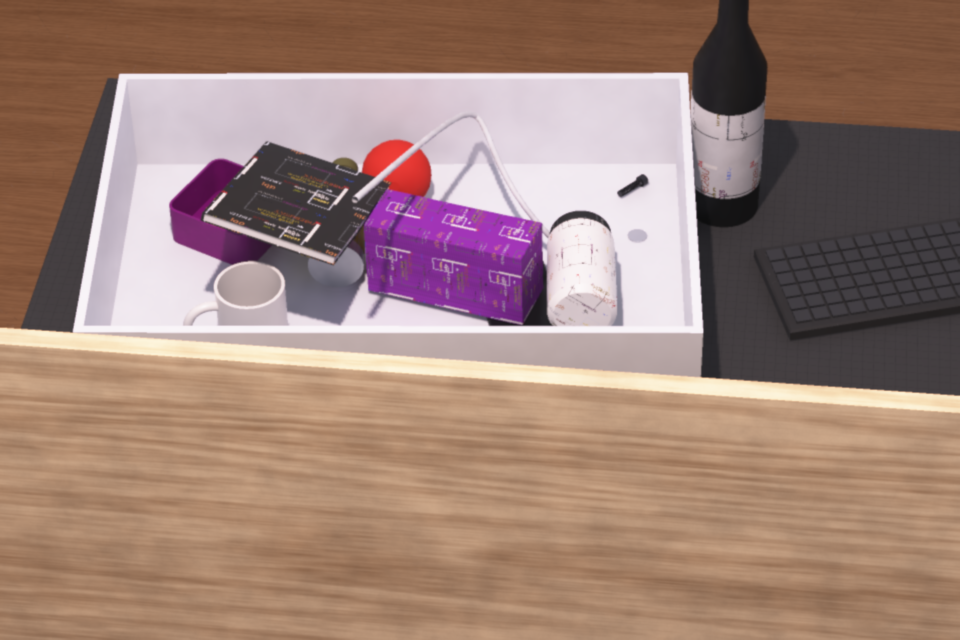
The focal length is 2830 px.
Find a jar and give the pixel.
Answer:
(581, 271)

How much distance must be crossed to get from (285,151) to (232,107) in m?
0.112

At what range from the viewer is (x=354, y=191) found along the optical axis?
2886 mm

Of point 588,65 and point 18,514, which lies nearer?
point 18,514

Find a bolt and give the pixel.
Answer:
[633,185]

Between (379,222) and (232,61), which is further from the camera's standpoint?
(232,61)

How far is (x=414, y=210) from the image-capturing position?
112.52 inches

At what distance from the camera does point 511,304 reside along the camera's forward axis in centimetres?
283.9

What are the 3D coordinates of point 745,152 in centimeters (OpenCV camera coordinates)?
(27.4, -17.3, 291.4)

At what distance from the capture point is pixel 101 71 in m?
4.477

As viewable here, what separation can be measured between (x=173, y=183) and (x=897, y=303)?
0.784 m

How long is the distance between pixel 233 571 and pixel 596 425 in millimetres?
401

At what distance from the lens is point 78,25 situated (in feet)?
14.984

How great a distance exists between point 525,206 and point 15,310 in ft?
4.488

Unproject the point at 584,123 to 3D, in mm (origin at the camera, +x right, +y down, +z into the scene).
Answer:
(111, -209, 3015)

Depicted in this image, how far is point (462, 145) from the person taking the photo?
303.8 cm

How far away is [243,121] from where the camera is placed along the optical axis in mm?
3021

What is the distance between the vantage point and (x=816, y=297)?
287.1 cm
